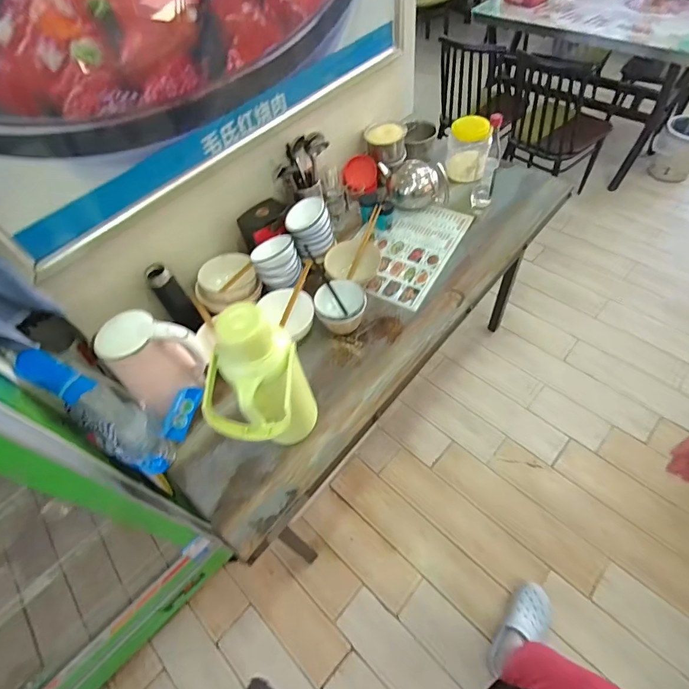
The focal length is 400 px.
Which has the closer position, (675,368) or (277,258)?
(277,258)

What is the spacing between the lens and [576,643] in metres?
1.245

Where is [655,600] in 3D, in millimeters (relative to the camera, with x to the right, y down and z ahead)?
(952, 781, 1246)

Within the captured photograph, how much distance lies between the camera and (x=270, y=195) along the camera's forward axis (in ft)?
3.681

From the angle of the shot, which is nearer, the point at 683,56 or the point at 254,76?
the point at 254,76

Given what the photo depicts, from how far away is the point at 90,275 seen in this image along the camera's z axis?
34.10 inches

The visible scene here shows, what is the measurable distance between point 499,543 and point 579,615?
28.7 cm

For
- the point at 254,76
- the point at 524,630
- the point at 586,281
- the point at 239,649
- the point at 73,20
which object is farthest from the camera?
the point at 586,281

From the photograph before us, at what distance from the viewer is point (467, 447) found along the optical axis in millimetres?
1659

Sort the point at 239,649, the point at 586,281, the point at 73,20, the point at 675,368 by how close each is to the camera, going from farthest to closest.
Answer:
the point at 586,281 > the point at 675,368 > the point at 239,649 > the point at 73,20

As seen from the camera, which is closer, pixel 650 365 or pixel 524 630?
pixel 524 630

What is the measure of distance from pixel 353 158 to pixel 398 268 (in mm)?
418

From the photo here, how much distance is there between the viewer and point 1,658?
130.3 centimetres

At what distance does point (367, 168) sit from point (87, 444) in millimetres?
1109

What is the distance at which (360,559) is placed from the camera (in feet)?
4.713

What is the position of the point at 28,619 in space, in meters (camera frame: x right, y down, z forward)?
(-1.036, 0.902, 1.352)

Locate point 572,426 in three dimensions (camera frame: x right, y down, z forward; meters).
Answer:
(0.944, 0.336, 1.671)

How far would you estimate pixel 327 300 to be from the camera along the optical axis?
3.399ft

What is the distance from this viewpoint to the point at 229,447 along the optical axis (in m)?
0.934

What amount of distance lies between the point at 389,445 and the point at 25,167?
143.1 centimetres

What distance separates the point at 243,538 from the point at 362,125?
3.918ft

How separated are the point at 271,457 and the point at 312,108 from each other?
90.9 centimetres

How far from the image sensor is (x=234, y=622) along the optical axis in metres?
1.368
